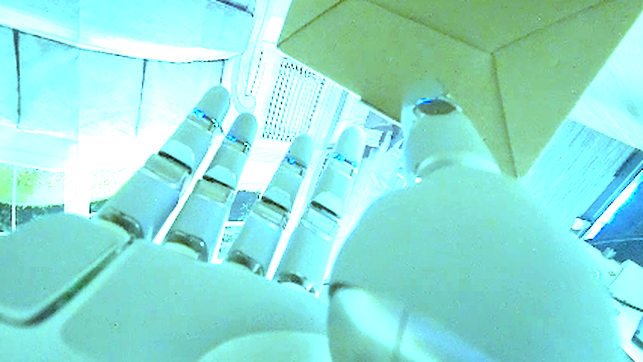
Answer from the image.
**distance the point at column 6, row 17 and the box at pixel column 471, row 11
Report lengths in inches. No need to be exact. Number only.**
25

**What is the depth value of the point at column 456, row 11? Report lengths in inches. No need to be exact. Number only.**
6

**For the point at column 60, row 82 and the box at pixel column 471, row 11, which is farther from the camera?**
point at column 60, row 82

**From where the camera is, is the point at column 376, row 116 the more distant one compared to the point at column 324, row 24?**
Yes.

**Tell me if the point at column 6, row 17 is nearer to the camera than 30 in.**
Yes.

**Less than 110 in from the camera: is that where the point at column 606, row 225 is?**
Yes.

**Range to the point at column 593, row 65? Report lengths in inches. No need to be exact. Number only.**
6

